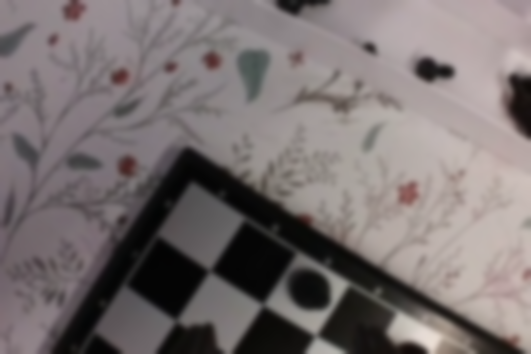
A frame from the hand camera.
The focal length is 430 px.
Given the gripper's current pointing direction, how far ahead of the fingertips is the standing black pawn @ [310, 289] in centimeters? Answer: about 9cm
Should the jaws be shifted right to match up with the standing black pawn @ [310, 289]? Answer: yep
